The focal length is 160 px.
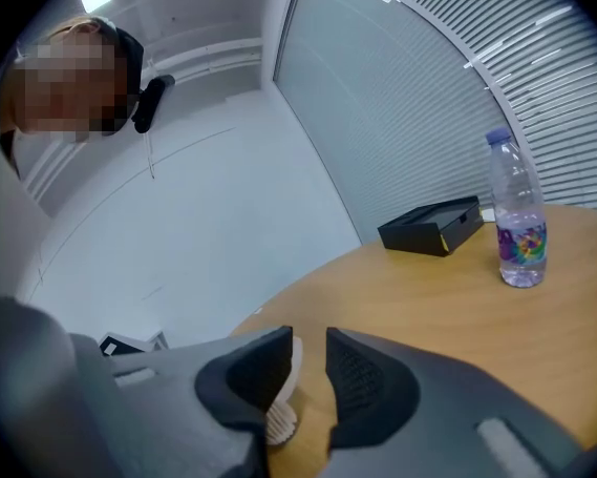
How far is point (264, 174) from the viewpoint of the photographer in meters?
1.357

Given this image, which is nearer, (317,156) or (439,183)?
(439,183)

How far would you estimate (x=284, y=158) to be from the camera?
140.2 centimetres

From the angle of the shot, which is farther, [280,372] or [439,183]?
[439,183]

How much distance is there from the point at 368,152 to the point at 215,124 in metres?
1.508

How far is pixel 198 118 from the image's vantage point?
1304 mm

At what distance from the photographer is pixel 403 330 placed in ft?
0.552

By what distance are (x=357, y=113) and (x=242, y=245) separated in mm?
1201

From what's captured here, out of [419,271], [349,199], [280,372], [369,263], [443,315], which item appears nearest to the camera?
[280,372]

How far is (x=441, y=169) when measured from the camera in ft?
1.542

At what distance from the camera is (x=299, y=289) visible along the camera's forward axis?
0.555 meters

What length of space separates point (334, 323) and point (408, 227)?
0.987 feet

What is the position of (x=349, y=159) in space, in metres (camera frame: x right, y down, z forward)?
(0.324, -0.519, 0.932)

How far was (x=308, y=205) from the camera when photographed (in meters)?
1.390

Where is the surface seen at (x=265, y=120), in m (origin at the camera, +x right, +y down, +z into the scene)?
(-0.348, -1.218, 1.419)

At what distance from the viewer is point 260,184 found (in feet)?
4.406

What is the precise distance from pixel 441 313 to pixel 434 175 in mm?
634

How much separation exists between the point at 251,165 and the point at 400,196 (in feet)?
4.012

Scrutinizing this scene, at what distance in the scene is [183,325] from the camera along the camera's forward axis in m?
1.105

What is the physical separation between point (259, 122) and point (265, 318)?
5.737 feet

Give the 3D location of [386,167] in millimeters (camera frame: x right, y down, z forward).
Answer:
(454, -381, 721)

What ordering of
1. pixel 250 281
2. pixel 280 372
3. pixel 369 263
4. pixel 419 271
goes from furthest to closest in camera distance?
pixel 250 281
pixel 369 263
pixel 419 271
pixel 280 372

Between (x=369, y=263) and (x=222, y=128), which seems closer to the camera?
(x=369, y=263)
